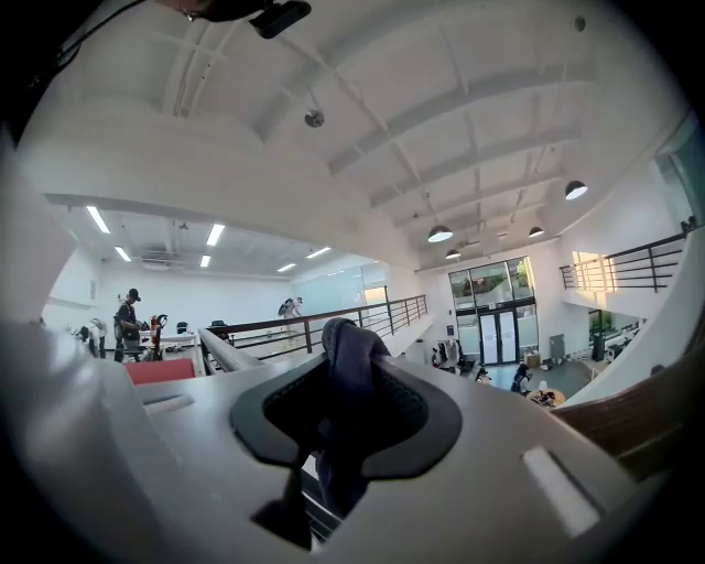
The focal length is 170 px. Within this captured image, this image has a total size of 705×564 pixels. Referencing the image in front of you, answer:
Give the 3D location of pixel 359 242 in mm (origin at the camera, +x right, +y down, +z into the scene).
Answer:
(192, -746, 3526)

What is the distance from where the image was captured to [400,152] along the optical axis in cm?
260.4

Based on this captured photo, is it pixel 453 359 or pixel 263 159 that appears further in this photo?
pixel 453 359

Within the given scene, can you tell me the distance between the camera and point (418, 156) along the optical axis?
107.08 inches

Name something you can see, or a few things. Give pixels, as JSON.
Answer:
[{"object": "fabric", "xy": [344, 375]}]

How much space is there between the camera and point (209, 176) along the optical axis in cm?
132.7

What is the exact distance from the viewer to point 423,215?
453.9cm

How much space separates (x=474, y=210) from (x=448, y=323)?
4444 mm

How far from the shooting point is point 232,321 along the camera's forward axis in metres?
5.749

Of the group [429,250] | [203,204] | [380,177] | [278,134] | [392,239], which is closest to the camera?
[203,204]

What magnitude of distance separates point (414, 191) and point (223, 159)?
386.6 centimetres

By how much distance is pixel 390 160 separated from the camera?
9.186 ft

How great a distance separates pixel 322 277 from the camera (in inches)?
259.67

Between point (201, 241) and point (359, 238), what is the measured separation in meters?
5.109

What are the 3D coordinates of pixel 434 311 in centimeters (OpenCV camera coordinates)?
(357.8, 143.3, 661.9)

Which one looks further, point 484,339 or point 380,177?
point 484,339

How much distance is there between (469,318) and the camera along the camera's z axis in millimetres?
5928

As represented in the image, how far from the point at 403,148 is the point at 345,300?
473.3 cm
